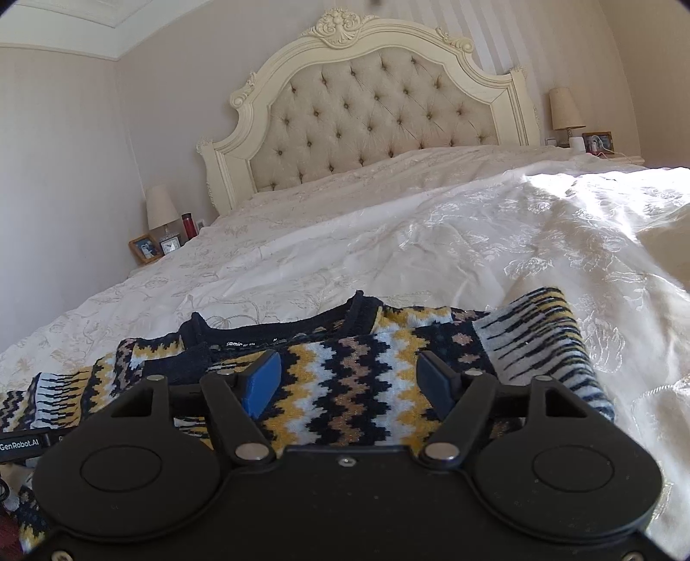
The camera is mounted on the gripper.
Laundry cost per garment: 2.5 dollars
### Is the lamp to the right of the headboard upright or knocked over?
The lamp is standing upright.

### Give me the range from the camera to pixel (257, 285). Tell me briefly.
It's 0.429 m away.

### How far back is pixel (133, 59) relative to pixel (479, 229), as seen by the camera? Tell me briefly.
I'd say 1.025 m.

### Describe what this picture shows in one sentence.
A black gripper with blue-tipped fingers is in front of a colourful zigzag-patterned knit garment lying on a bed with pale bedding and an ornate cream tufted headboard.

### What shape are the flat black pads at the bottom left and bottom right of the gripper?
Round, like discs

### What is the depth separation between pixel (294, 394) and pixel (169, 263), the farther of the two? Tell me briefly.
Around 0.622 m, I think.

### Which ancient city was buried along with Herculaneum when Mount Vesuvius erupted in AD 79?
Pompeii

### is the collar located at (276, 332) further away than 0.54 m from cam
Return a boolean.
False

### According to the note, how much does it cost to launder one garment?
It costs 2.5 dollars to launder one garment.

